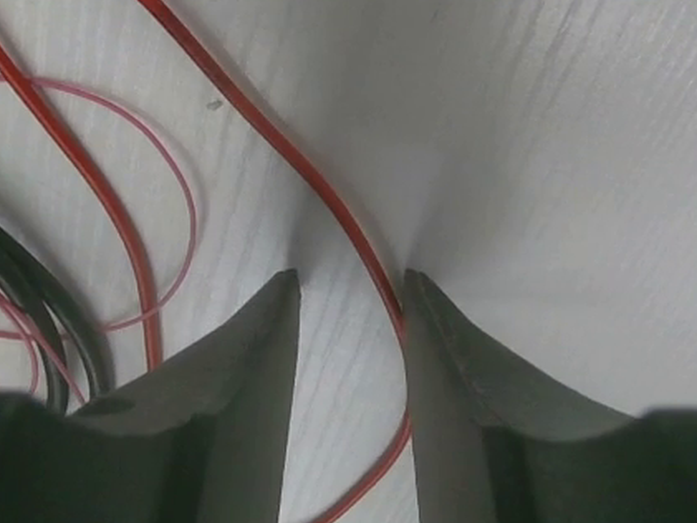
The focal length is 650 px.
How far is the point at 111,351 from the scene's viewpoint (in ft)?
0.548

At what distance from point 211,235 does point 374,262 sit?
1.46 inches

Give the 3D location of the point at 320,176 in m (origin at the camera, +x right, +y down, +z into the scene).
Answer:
(-0.006, -0.018, 0.134)

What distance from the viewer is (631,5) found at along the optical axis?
4.33 inches

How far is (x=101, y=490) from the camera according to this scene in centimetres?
4.9

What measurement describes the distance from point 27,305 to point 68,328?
0.037 feet

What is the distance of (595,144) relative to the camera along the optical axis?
12.5cm

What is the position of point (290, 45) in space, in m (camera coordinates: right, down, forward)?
(-0.011, -0.041, 0.119)

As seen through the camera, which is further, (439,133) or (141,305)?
(141,305)

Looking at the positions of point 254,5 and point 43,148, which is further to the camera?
point 43,148

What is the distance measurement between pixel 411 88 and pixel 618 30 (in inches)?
1.51

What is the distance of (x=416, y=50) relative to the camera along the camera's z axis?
11.8 centimetres

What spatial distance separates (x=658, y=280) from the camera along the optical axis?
14.1 cm

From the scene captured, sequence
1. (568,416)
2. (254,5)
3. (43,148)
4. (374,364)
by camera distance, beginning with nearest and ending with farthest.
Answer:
(568,416)
(254,5)
(43,148)
(374,364)

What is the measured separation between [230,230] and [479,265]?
0.182 ft

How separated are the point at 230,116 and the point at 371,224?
0.123 ft

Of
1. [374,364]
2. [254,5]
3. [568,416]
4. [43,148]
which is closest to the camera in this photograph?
[568,416]

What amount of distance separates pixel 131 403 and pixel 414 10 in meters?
0.081

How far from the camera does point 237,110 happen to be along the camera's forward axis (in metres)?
0.125

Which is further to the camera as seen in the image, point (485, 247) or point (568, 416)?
point (485, 247)

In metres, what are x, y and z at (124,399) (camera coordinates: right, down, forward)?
(-0.028, 0.017, 0.081)

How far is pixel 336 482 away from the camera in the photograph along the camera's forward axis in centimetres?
18.9

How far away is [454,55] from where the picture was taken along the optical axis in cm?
11.8
